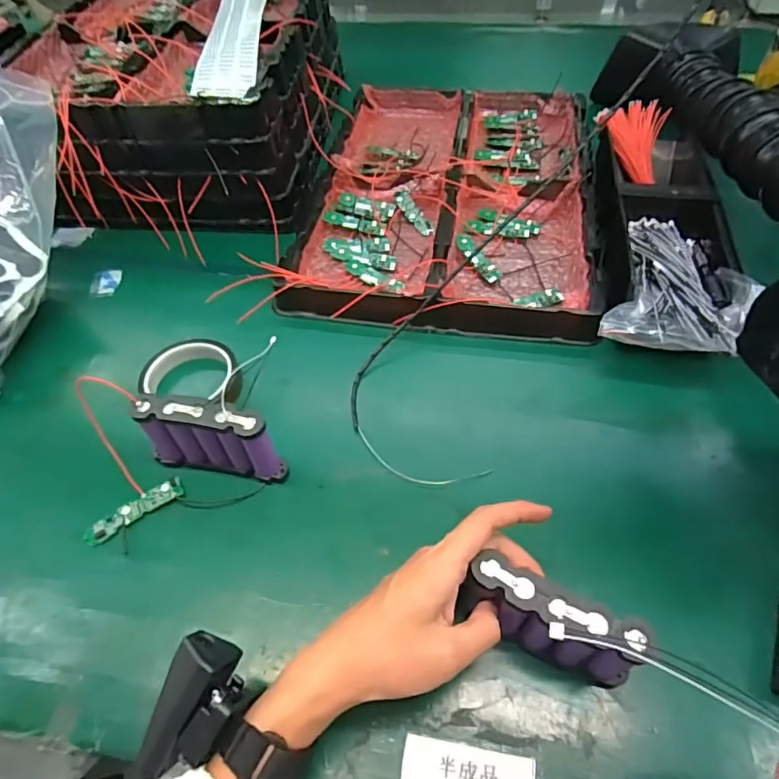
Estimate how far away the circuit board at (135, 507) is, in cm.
42.8
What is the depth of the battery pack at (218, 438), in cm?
42.8
